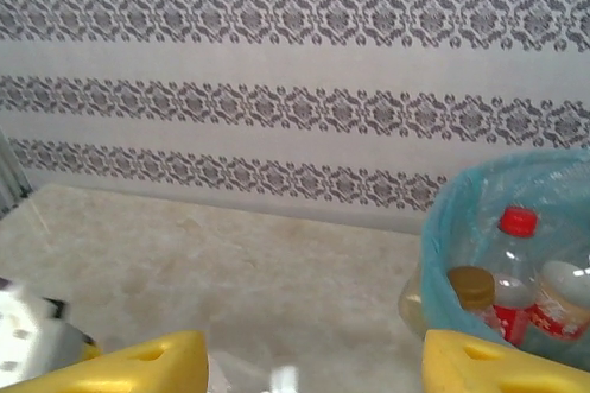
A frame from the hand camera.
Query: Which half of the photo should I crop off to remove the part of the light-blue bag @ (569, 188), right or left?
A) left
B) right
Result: B
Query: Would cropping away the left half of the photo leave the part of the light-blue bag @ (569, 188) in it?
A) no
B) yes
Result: B
